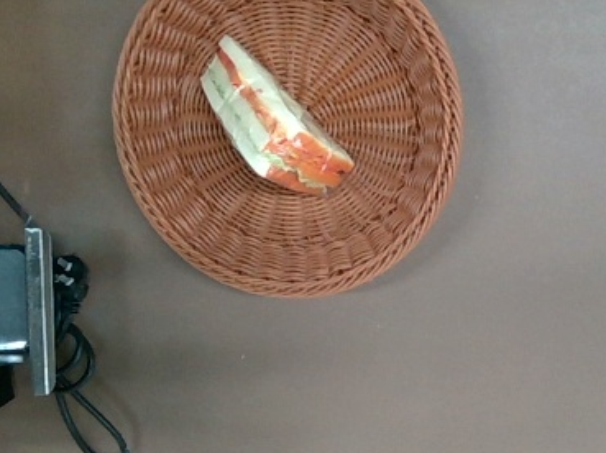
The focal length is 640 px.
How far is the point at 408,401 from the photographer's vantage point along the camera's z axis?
0.629m

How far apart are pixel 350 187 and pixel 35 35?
0.312 metres

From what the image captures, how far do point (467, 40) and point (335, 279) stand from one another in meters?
0.242

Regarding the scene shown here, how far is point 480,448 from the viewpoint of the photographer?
0.624 m

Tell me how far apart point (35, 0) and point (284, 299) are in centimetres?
34.3

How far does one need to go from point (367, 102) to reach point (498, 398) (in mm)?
317

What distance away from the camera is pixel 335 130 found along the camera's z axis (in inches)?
22.90

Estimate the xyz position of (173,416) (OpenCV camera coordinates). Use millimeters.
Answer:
(-134, 198, 670)

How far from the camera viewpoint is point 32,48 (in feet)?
2.073

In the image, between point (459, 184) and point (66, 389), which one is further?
point (66, 389)

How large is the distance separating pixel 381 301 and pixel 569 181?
0.211 metres

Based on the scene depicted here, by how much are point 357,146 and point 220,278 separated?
17.0 centimetres

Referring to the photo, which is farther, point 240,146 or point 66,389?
point 66,389

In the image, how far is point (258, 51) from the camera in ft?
1.914

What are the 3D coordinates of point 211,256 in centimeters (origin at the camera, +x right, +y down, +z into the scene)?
(-8.0, 2.8, 58.7)

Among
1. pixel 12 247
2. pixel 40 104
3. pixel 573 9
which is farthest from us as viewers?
pixel 40 104

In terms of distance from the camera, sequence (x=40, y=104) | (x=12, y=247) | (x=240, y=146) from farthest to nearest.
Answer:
(x=40, y=104), (x=12, y=247), (x=240, y=146)

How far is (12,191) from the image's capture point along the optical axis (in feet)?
2.154

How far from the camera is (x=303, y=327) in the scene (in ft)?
2.079

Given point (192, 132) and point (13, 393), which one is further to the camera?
point (13, 393)

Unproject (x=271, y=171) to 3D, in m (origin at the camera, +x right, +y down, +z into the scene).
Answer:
(-0.021, -0.039, 0.484)

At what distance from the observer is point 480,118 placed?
1.893ft

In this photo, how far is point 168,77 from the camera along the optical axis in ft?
1.947
